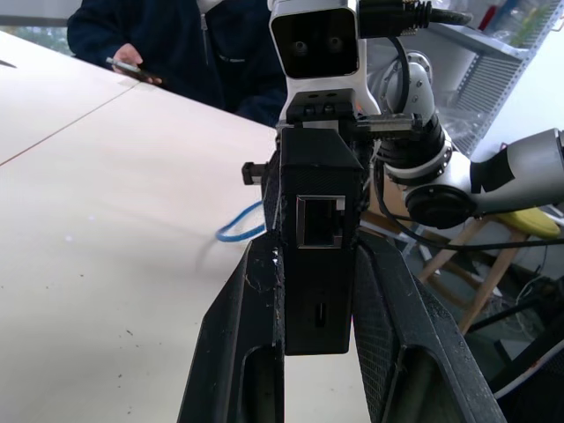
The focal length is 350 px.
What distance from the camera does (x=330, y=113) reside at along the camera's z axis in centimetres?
17.2

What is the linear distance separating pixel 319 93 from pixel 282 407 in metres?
0.157

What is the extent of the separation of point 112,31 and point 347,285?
3.250 feet

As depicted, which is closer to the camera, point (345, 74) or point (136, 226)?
point (345, 74)

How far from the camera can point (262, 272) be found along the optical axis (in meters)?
0.074

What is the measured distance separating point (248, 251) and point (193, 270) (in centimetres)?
22.5

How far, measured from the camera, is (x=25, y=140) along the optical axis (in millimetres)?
371

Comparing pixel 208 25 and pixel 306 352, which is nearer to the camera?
pixel 306 352

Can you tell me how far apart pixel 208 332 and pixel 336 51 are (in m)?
0.143

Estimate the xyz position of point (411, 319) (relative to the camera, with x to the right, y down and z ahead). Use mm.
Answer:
(23, 19, 62)

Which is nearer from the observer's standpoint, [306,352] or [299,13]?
[306,352]

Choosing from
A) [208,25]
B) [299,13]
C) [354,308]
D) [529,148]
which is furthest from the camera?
[208,25]

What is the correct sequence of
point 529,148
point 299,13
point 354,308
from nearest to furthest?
point 354,308
point 299,13
point 529,148

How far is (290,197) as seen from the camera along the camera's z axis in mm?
88

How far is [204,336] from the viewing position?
0.207 feet

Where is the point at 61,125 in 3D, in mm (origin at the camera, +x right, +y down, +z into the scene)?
(-275, -111, 427)

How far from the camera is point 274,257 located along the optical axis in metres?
0.080

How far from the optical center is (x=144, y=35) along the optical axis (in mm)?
851

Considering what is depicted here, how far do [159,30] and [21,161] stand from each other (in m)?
0.652

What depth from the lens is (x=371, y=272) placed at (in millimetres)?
75

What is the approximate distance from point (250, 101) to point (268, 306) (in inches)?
35.10

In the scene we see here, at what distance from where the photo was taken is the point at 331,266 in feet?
0.296

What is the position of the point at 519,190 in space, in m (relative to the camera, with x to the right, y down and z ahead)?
(0.213, -0.021, 0.308)
